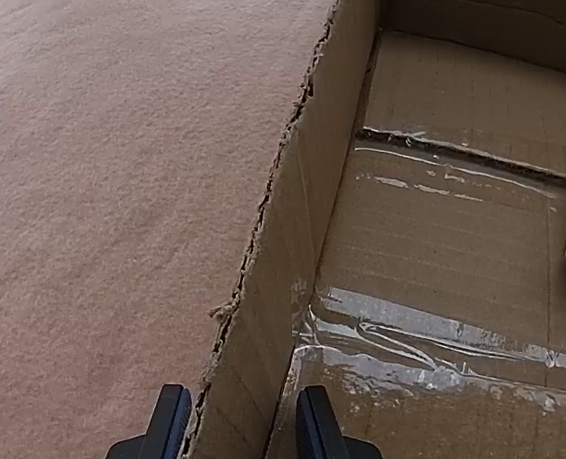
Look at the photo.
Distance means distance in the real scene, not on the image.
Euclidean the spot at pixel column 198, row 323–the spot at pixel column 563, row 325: 117 mm
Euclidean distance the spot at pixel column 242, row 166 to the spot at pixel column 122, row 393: 92 mm
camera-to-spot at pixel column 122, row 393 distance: 137 mm
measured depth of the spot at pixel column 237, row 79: 215 mm
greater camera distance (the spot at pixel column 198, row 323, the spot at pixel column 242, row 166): the spot at pixel column 242, row 166
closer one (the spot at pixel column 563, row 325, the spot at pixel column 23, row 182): the spot at pixel column 563, row 325
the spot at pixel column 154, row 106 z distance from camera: 206 mm
